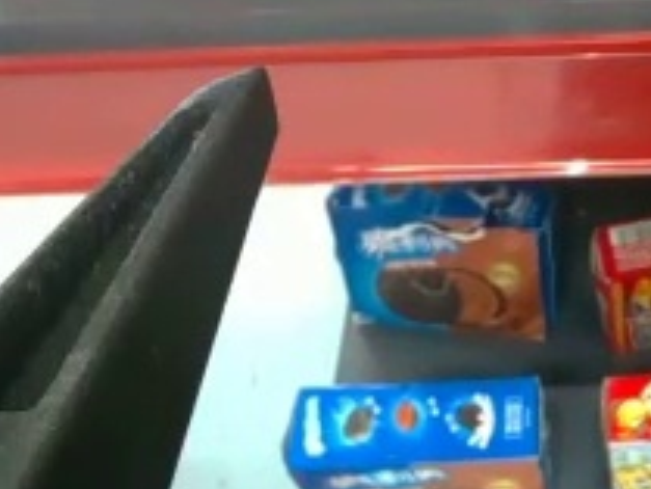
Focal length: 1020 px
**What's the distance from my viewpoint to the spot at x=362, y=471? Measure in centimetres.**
55.0 centimetres.

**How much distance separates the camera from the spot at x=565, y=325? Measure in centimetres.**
64.7 centimetres.

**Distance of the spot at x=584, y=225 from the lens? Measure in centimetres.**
61.3 centimetres.

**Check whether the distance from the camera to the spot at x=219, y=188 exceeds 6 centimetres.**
Yes.

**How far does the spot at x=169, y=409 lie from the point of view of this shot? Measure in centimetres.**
10.6 centimetres.

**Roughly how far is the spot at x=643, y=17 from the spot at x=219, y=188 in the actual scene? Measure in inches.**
6.7 inches.

